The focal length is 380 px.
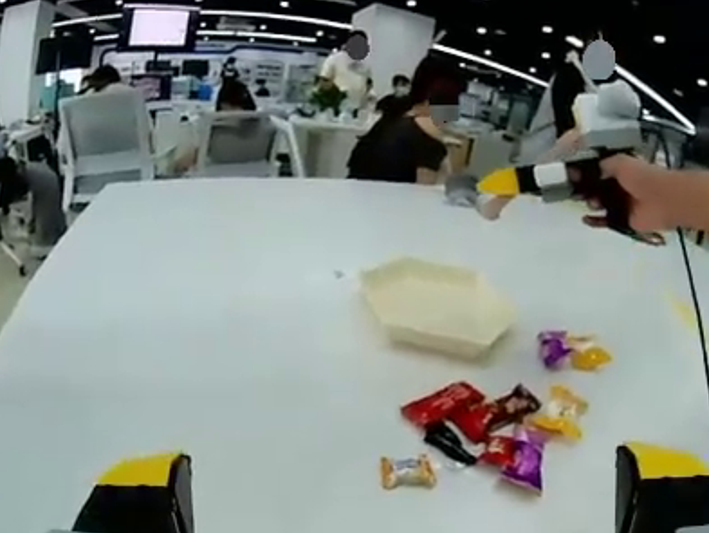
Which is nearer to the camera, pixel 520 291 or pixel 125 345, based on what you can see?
pixel 125 345

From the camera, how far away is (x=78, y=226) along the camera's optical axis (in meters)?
0.616

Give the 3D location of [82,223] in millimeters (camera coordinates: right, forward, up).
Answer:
(-557, 630, 90)

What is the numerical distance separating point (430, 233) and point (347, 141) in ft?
7.430

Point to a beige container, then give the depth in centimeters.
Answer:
(437,306), 50.7 centimeters

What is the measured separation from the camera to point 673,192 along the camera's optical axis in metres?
0.264

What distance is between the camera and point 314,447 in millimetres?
288

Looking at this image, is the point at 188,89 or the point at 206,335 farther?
the point at 188,89

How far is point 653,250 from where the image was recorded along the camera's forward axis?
1.017 metres

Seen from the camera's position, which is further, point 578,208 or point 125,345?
point 578,208

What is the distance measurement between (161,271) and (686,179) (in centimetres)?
65.2

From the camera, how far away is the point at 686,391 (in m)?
0.366

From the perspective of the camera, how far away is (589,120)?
30.6 cm

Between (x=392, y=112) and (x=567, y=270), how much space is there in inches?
33.20

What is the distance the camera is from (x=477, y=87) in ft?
16.742

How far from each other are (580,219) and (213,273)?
122.8 cm

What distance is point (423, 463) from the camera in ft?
0.886

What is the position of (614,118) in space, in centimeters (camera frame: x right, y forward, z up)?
(25.1, 29.2, 15.0)
